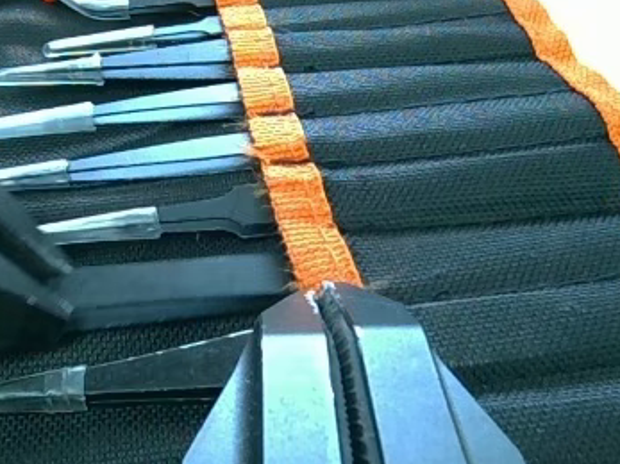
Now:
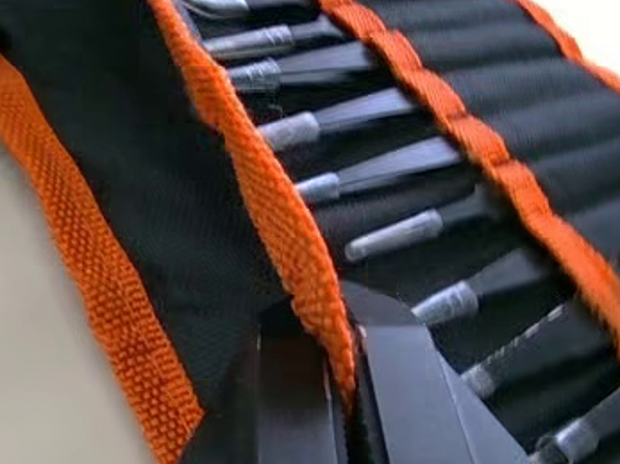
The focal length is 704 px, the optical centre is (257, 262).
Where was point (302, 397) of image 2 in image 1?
on the gripper
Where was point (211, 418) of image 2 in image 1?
on the gripper
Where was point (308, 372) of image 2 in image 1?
on the gripper
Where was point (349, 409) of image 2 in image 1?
on the gripper
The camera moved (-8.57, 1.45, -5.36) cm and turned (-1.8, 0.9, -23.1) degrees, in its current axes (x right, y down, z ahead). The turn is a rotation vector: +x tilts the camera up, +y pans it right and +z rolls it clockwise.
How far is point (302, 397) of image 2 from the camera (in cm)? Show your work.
Same point in image 1: it moves with the camera, so can't triangulate
Estimated depth ≈ 6.9 cm
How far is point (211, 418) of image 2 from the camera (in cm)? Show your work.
Same point in image 1: it moves with the camera, so can't triangulate
Estimated depth ≈ 7.0 cm
